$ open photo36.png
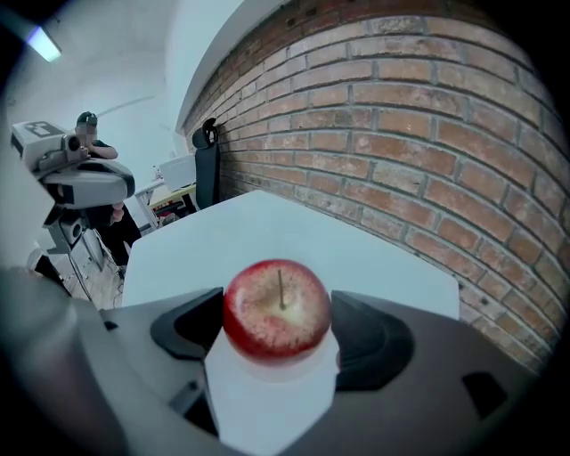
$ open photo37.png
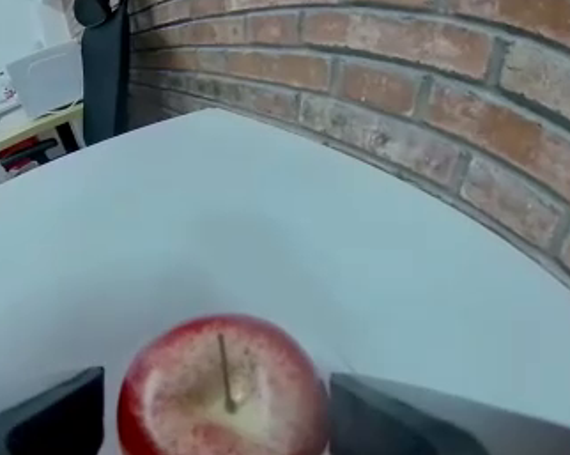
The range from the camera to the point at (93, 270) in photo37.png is 8 in.
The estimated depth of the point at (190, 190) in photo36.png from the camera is 38 in.
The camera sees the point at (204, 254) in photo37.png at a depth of 9 in.
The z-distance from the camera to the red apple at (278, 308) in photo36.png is 3 in.
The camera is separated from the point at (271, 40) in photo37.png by 15 in.
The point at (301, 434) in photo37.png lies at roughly 3 in from the camera.
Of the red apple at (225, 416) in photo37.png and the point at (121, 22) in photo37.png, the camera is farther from the point at (121, 22) in photo37.png.
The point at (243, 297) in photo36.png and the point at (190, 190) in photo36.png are 47 in apart.
